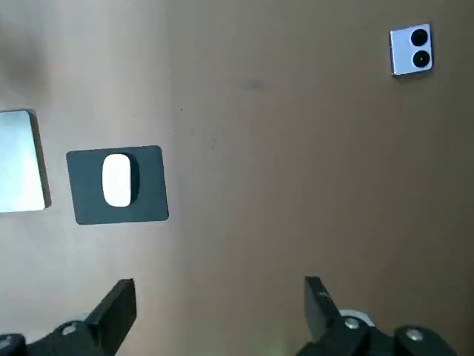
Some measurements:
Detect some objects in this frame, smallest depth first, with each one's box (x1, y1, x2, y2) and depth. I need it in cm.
white computer mouse: [102, 154, 131, 207]; 59.4 cm
dark gray mouse pad: [67, 146, 169, 225]; 62.0 cm

